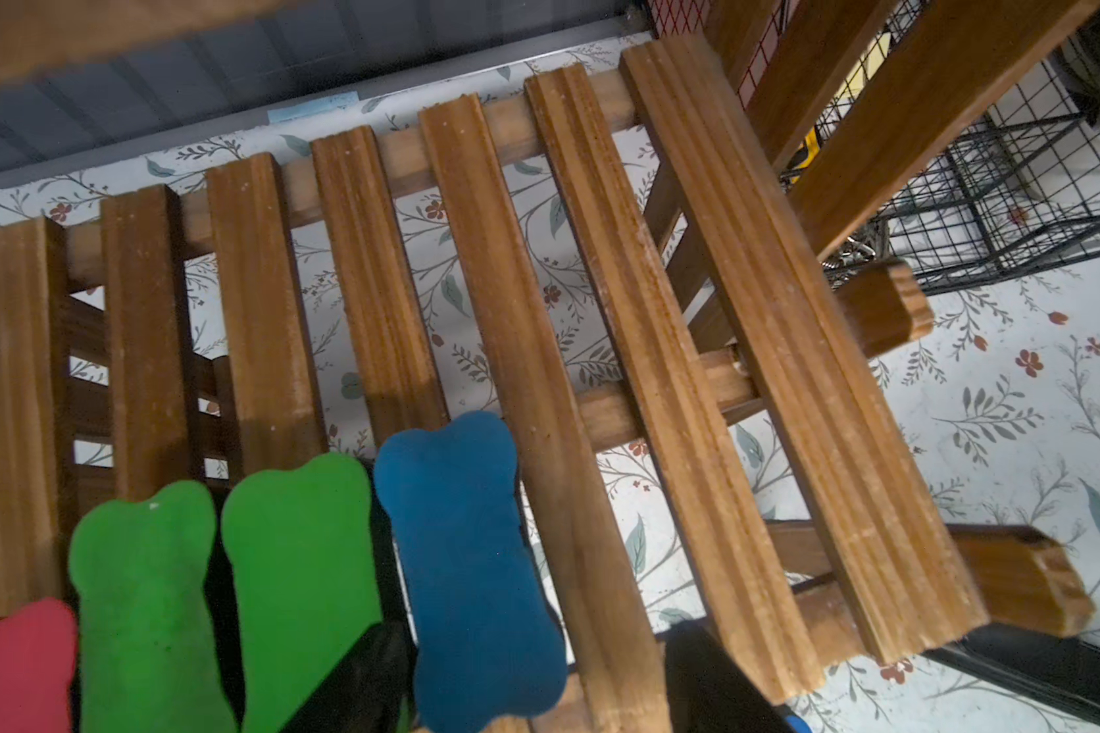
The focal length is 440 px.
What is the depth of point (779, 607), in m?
0.125
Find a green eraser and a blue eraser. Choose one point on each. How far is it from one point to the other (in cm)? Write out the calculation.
Green eraser: pixel (158, 721), depth: about 10.5 cm
Blue eraser: pixel (491, 666), depth: about 10.7 cm
Offset across the image: about 8.0 cm
Depth offset = 10.7 - 10.5 = 0.2 cm
Distance = sqrt(offset across the image^2 + depth offset^2) = sqrt(8.0^2 + 0.2^2) = 8.0 cm
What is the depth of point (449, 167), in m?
0.159
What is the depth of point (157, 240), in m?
0.155
